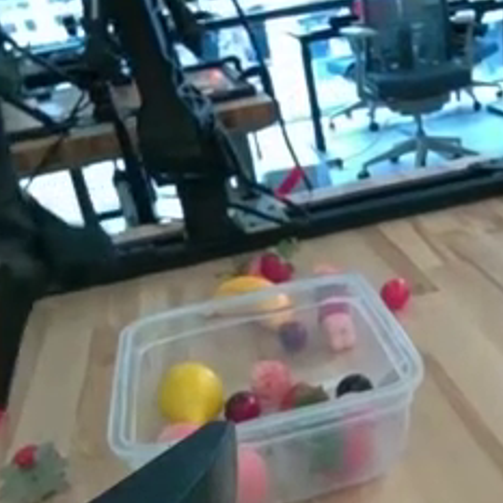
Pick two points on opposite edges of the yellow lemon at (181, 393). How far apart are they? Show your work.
Physical span ~ 4.0 cm
Endpoints: (158, 393), (223, 393)
Span in the image = 223 - 158 = 65 px
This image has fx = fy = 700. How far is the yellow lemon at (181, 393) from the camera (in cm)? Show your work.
Depth = focal length * physical span / span in the image = 700 * 4.0 / 65 = 43.1 cm
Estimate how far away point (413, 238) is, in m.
0.74
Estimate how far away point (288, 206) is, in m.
0.81
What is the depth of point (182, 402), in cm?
43.5
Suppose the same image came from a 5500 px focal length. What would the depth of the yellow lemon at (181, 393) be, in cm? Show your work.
Depth = focal length * physical span / span in the image = 5500 * 4.0 / 65 = 338.5 cm
